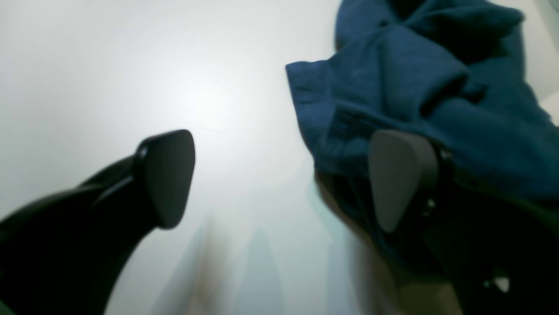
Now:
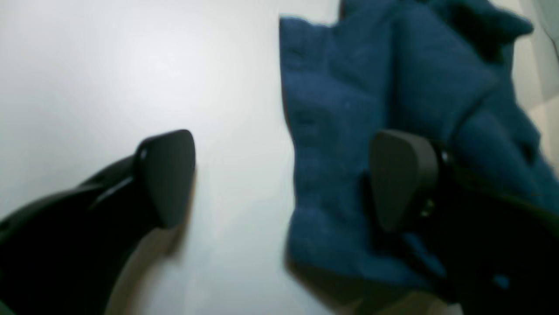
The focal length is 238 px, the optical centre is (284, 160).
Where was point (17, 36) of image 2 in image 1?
[111, 119]
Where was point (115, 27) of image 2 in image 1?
[168, 100]
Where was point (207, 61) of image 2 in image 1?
[232, 111]
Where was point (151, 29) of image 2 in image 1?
[191, 96]
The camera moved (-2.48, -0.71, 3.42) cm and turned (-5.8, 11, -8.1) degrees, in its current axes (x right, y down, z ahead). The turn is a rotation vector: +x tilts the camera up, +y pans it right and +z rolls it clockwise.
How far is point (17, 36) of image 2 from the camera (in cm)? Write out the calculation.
Match in image 1: (111, 119)
Lens distortion: too large to triangulate
Depth by eye ≈ 11.5 cm
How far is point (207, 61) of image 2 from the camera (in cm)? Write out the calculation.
Match in image 1: (232, 111)
Lens distortion: small
Corrected for the turn = (232, 111) rotated by (5.8, -11, 8.1) degrees = (189, 70)
Parallax in x = 189 - 207 = -18 px
Pixels from centre = 189 - 284 = -95 px
Depth = (focal length × move right - pixels from centre × move ahead) / parallax = (238 × (-2.48) - (-95) × 3.42) / (-18) = (-590.24 - (-324.9)) / (-18) = -265.34 / (-18) = 14.7 cm
